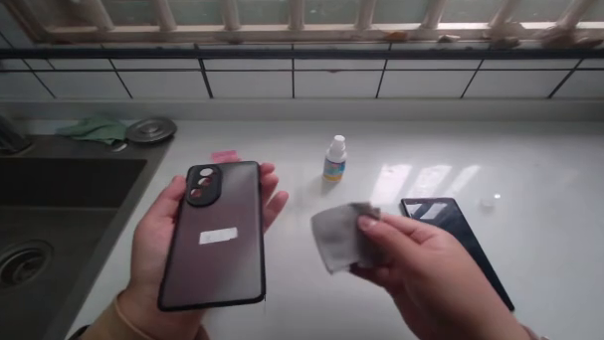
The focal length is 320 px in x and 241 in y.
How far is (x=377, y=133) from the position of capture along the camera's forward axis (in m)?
0.560

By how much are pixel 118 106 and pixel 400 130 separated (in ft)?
1.724

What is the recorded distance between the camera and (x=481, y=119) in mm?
576

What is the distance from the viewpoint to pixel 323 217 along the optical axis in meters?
0.316

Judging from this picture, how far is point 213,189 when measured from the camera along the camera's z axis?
31.5 centimetres

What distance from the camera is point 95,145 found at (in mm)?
546

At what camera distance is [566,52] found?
46.5 centimetres

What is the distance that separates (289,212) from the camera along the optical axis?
0.485 meters

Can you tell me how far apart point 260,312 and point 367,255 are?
0.157 metres

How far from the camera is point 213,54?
45.8cm

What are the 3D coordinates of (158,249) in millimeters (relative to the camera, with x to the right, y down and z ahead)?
(-117, 83, 281)

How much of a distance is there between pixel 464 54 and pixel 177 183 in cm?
48.1

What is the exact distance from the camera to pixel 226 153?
1.722 feet

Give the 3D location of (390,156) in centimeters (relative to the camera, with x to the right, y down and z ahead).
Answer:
(14.3, -3.1, 53.3)

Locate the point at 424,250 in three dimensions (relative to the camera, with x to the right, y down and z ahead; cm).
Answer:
(9.5, 8.0, 28.1)
